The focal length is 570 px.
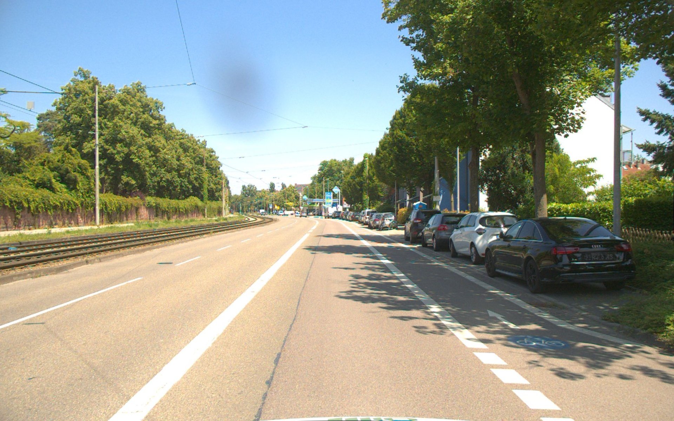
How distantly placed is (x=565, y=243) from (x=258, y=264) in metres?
8.86

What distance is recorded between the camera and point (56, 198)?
41569 mm

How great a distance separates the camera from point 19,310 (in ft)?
31.0

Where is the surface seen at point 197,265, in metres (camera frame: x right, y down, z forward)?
(-4.25, 1.63, 16.56)

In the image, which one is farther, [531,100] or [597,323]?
[531,100]

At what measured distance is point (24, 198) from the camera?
3661 cm

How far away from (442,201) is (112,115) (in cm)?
3952

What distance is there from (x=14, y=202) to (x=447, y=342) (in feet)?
118

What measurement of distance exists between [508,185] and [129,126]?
1923 inches

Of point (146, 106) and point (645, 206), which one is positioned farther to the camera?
point (146, 106)

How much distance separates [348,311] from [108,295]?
4.92 m

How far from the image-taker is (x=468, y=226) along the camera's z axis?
1870cm

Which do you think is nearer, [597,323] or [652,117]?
[597,323]

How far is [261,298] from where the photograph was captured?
9.97 meters

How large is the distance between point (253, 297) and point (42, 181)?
36999 mm

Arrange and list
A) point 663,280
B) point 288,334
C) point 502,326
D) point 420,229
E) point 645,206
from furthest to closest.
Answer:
point 420,229 > point 645,206 > point 663,280 > point 502,326 > point 288,334

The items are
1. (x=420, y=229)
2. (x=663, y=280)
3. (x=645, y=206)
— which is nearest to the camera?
(x=663, y=280)

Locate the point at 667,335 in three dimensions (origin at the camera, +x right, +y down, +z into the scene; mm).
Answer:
(4086, 1543, 7124)

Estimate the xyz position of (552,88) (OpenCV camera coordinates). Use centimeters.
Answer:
(678, -365, 1827)

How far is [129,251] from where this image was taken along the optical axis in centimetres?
2368

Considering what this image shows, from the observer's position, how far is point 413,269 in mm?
15865

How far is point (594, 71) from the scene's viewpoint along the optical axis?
18683 millimetres

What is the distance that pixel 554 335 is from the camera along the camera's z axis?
762cm
